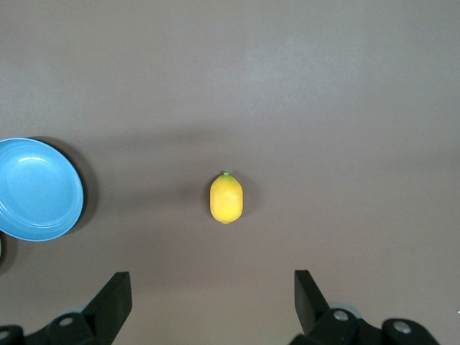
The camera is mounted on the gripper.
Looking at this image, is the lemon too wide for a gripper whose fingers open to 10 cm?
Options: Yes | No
No
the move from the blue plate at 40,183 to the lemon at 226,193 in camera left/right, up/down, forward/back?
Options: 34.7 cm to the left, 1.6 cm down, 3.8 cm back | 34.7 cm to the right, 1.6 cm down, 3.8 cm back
34.7 cm to the right, 1.6 cm down, 3.8 cm back
